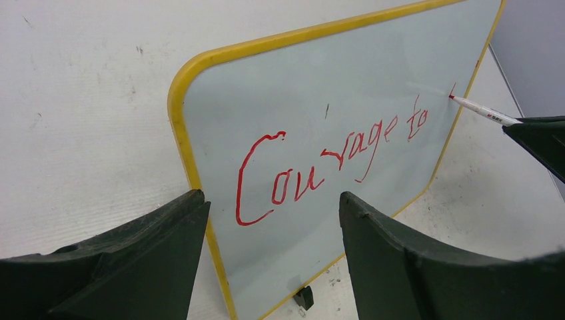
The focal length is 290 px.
What depth would a depth sensor at the camera report for the point at x=473, y=202? A rough figure will do. Reply in plain English.
Answer:
Roughly 52 centimeters from the viewpoint.
Estimate the camera's range to the point at x=183, y=232. A rough figure will do. Reply in plain English.
Answer:
Estimated at 11 centimeters.
How far back from the lens is the point at x=94, y=215? A rough figure will do. Reply in plain English.
Answer:
The camera is 30 centimeters from the point at x=94, y=215.
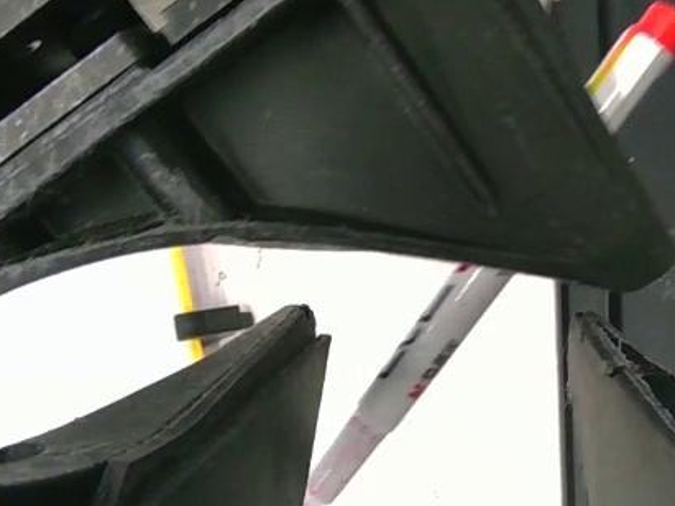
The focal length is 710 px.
What depth would a depth sensor at the camera report for the point at x=657, y=452? A rough figure will do. Reply in plain English.
Answer:
Roughly 7 centimeters from the viewpoint.
Estimate the camera's range to the point at x=240, y=286. A rough figure will do. Reply in plain English.
Answer:
Estimated at 39 centimeters.
How far back from the lens is the point at x=347, y=53? A rough figure will do. Reply in plain English.
Answer:
The camera is 11 centimeters from the point at x=347, y=53.
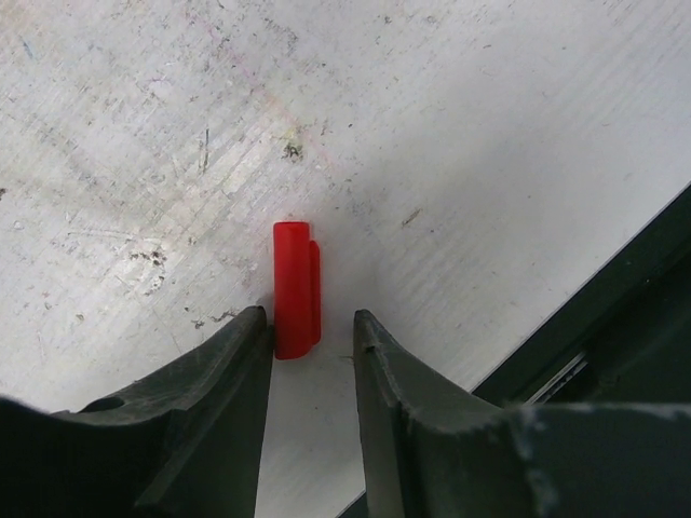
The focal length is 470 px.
What depth would a depth sensor at the camera report for the point at x=147, y=68? A rough figure will do. Reply in plain English.
Answer:
Roughly 14 centimeters from the viewpoint.
Estimate the camera's range to the point at x=528, y=145. A rough figure will do. Reply in plain English.
Answer:
Estimated at 15 centimeters.
How far back from the lens is the point at x=632, y=275? A rough figure will do. Reply in plain English.
Answer:
The camera is 16 centimeters from the point at x=632, y=275.
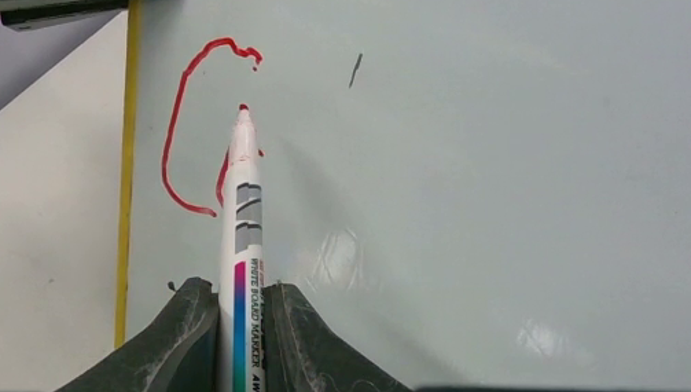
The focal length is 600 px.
What depth would a depth sensor at the camera report for the point at x=471, y=365? A rough figure will do. Reply in plain English.
Answer:
Roughly 20 centimeters from the viewpoint.
Estimate the camera's range to the point at x=394, y=209. A rough figure will do. Reply in plain English.
Answer:
Estimated at 20 centimeters.
How far back from the lens is the point at x=287, y=90? A rough figure will do. Reply in plain English.
Answer:
The camera is 20 centimeters from the point at x=287, y=90.
